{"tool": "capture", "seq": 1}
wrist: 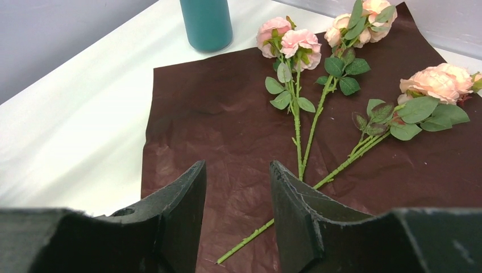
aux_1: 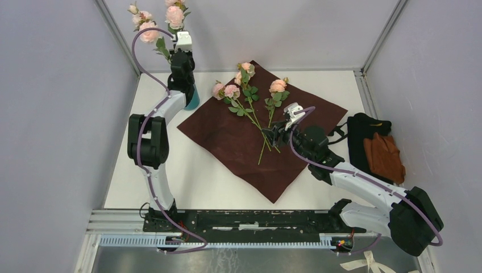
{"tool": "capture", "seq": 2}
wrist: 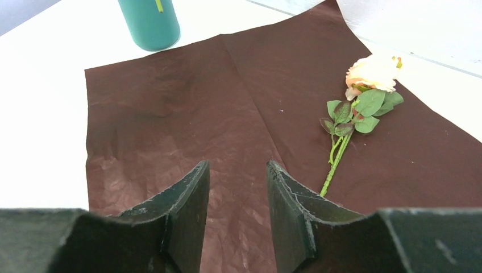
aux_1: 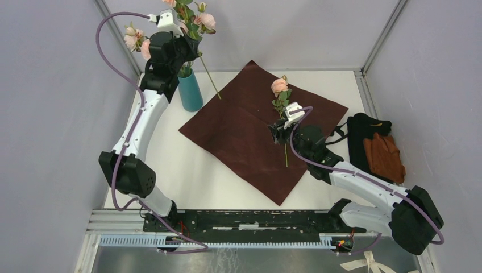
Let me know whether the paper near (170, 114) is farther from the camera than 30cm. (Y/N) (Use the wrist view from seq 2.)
Y.

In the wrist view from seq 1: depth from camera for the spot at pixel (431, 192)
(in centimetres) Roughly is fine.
About 31cm.

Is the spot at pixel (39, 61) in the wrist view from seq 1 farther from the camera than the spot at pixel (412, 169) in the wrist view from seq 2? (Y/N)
Y.

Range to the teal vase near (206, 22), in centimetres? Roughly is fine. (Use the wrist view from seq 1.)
About 46cm.

